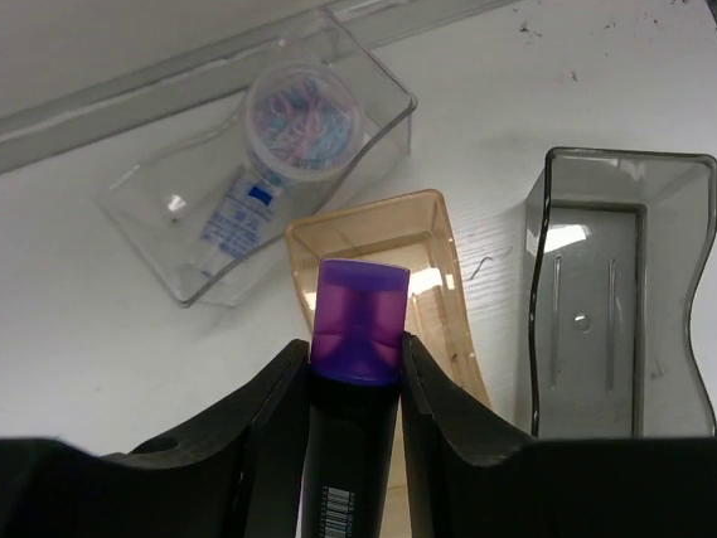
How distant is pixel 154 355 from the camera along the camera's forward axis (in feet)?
1.028

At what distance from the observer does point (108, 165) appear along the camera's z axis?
34.0 centimetres

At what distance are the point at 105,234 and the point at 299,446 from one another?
280 mm

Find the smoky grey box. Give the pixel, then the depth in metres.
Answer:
(599, 357), 0.279 metres

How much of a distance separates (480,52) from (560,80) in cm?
5.3

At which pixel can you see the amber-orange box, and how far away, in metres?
[425, 247], 0.302 metres

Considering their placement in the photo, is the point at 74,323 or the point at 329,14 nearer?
the point at 74,323

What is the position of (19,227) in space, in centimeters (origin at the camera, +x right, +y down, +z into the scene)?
(-22.8, -2.8, 34.0)

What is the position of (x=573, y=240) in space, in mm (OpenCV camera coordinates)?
(128, -17, 292)

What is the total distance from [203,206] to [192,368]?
0.339 ft

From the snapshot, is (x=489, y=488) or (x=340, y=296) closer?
(x=489, y=488)

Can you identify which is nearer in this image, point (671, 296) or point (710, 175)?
point (710, 175)

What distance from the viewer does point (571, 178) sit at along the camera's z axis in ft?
0.856

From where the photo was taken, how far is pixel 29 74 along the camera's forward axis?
0.334 meters

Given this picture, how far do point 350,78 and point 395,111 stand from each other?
0.288ft

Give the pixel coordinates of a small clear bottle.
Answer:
(294, 115)

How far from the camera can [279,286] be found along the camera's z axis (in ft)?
1.021

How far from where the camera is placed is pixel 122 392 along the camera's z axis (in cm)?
31.2

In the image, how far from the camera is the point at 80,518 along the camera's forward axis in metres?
0.036

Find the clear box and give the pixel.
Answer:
(159, 216)

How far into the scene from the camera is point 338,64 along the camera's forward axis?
0.331m

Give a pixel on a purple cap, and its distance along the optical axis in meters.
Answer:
(361, 319), 0.126 meters
